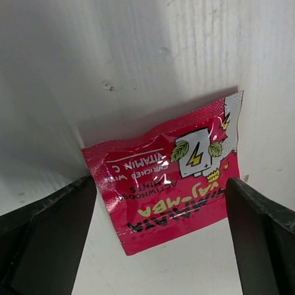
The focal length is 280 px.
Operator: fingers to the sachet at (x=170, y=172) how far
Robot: 1.1 centimeters.
